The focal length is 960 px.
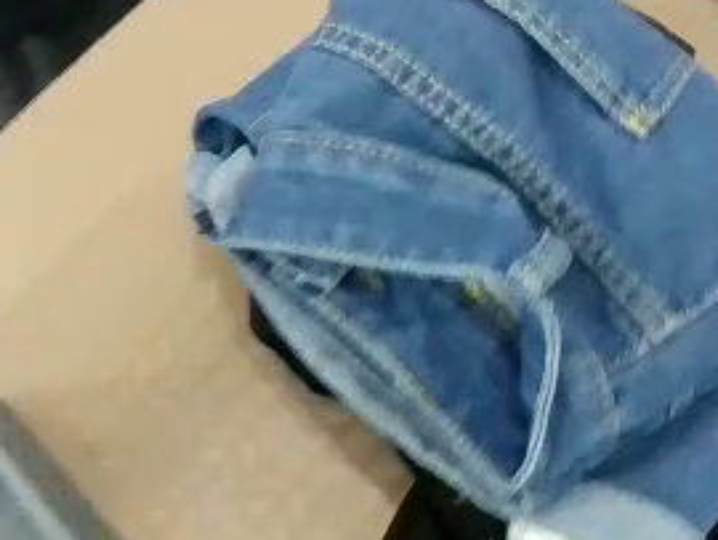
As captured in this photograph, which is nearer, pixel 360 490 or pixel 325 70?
pixel 325 70

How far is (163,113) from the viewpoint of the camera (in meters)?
0.53

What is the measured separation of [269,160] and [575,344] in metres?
0.13

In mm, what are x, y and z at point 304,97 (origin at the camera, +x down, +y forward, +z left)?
(-63, 347, 19)

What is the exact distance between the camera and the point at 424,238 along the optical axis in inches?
12.54

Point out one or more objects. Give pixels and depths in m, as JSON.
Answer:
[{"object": "jeans", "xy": [527, 304], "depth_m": 0.308}]

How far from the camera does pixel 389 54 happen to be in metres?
0.34

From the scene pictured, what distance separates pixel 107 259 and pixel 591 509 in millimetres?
288

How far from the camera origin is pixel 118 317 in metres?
0.48

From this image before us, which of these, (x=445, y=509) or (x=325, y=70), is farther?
(x=445, y=509)

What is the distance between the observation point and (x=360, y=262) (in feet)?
1.06

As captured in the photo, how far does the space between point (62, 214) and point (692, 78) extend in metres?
0.33

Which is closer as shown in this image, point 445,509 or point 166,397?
point 445,509

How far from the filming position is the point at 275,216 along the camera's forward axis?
1.116 feet

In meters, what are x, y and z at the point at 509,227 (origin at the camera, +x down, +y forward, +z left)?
(-0.014, 0.316, -0.050)

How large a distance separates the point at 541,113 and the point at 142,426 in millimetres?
246

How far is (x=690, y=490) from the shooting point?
0.33 meters

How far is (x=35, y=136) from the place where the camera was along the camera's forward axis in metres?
0.53
